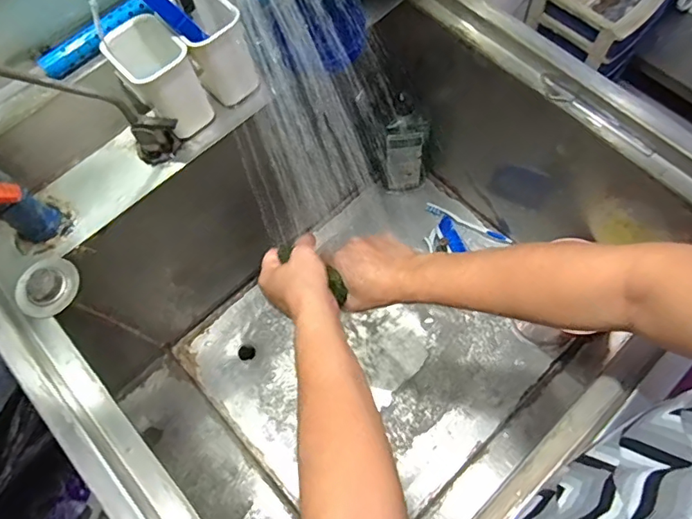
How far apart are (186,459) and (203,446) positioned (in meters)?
0.038

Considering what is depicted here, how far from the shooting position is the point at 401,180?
101.2cm

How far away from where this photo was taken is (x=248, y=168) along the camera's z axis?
2.522ft

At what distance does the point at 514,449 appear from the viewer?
84.5 centimetres

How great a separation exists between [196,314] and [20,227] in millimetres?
439

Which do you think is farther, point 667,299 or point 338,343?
point 338,343

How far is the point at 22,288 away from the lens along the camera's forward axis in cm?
59.8

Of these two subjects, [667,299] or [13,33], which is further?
[13,33]

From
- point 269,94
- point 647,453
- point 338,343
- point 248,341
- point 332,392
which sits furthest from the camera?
point 248,341

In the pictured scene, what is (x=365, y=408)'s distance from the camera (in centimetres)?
40.5

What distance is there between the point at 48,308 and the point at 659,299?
616 millimetres

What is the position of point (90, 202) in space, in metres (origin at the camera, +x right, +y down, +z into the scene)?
(-0.315, -0.071, 0.643)

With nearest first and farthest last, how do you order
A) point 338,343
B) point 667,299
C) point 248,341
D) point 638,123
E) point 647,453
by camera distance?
point 647,453 → point 667,299 → point 338,343 → point 638,123 → point 248,341

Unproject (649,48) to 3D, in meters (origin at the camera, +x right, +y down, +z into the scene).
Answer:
(0.643, -0.447, 1.028)

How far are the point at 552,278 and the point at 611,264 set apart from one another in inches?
1.82

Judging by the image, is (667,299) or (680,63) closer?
(667,299)

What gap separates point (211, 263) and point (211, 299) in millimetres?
78

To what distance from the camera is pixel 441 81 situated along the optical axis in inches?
34.40

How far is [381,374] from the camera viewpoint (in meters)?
0.923

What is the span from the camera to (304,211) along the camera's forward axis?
83.8 centimetres

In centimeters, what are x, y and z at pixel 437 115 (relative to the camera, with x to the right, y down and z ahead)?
(17.5, -27.4, 95.1)

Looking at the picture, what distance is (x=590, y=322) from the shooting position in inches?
15.60

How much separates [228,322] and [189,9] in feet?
1.864
